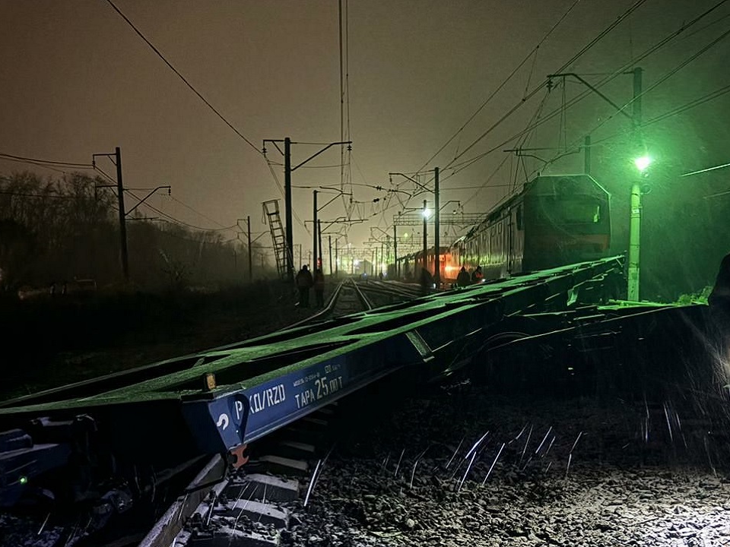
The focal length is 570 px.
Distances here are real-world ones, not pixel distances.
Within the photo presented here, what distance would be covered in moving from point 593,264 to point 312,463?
10526 millimetres

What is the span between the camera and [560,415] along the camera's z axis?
5792mm

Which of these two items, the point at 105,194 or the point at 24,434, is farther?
the point at 105,194

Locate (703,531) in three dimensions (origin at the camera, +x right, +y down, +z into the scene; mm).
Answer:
(1958, 1501, 3441)

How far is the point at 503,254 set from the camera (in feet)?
68.0

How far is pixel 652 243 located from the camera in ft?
127

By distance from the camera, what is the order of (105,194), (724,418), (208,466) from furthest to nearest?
(105,194) → (724,418) → (208,466)

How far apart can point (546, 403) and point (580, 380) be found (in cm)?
50

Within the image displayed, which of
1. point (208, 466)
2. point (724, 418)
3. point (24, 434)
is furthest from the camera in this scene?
point (724, 418)

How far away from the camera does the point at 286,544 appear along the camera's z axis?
10.8 feet

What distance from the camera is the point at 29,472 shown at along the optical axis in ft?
7.82

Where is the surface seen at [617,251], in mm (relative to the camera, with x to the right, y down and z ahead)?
(11496, -984, 26795)

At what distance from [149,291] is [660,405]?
29.1m

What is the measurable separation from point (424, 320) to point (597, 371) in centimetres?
287

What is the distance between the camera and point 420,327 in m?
4.35

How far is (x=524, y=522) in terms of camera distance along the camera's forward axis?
3.62 m

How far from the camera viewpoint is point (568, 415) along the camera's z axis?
5777 mm

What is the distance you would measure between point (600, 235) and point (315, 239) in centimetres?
2975

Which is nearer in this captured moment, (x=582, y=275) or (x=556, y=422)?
(x=556, y=422)

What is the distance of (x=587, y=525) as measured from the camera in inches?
140

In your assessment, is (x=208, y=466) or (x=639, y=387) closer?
(x=208, y=466)

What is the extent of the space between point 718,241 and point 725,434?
37897 mm

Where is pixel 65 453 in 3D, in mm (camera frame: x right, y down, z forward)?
(-1387, 834, 2565)
